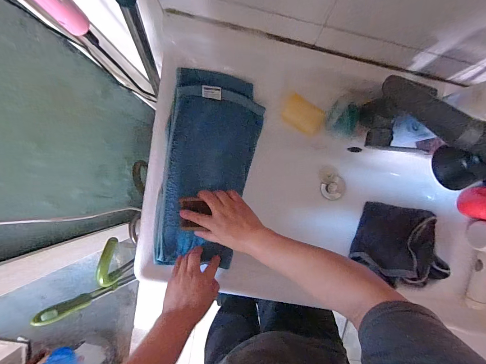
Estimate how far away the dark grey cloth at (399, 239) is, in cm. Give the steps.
Opposite edges: (348, 257), (440, 257)
Real size ≈ 21.5 cm
Size in the image = 440 - 348 = 92 px
Focal length ≈ 250 px
Depth = focal length * real size / size in the image = 250 * 21.5 / 92 = 58.4 cm
